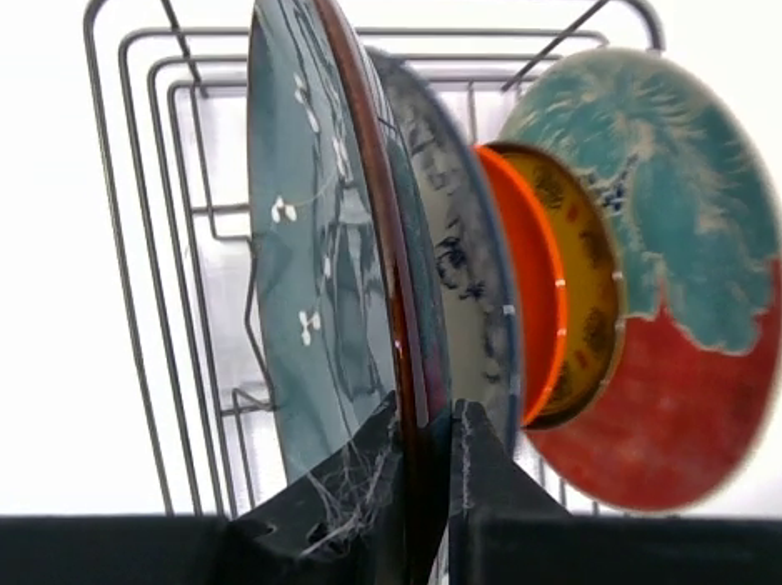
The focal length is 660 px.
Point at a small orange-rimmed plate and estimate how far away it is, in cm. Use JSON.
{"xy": [552, 290], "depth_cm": 27.7}
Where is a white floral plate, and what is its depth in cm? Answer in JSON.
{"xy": [464, 265], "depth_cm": 22.9}
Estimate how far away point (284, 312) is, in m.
0.242
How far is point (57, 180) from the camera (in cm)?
32.9
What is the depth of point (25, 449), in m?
0.336
